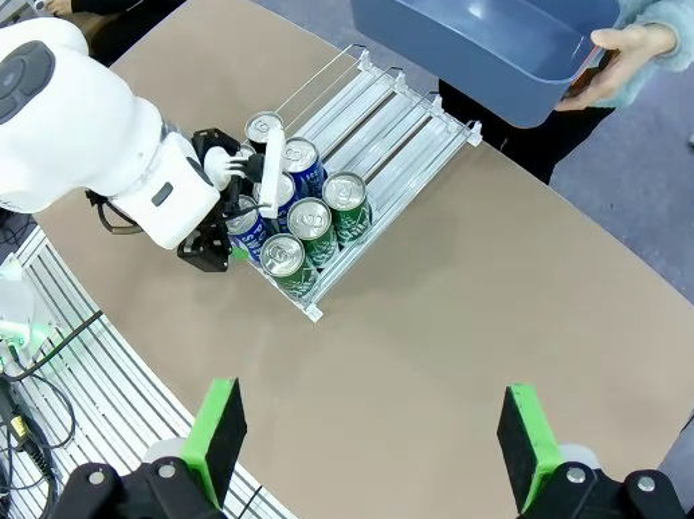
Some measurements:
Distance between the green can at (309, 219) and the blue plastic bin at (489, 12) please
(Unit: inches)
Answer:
About 13.6 inches, straight-line.
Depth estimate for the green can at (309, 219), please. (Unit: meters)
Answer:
Maybe 0.552 meters.
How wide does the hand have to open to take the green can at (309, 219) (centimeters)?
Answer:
My estimate is 4.1 centimeters.
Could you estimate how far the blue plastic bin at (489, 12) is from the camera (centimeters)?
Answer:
Roughly 54.1 centimeters.
